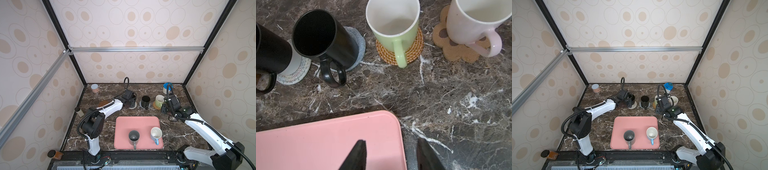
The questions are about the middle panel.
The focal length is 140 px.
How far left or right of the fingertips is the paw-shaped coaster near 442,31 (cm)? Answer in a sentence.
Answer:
For the fingers to line up with the paw-shaped coaster near 442,31, the hand should shift 10.7 centimetres right.
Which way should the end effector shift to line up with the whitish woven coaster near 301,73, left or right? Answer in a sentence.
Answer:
The whitish woven coaster near 301,73 lies to the gripper's left.
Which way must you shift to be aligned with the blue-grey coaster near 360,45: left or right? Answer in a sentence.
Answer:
With the gripper as reference, the blue-grey coaster near 360,45 sits to the left.
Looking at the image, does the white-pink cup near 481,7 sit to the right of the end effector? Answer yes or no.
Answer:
Yes.
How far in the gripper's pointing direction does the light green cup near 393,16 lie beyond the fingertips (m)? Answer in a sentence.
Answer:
The light green cup near 393,16 lies ahead of the gripper tips, along the gripper axis, by 0.225 metres.
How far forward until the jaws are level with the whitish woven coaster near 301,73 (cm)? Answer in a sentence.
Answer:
The gripper's remaining advance to be level with the whitish woven coaster near 301,73 is 21.9 centimetres.
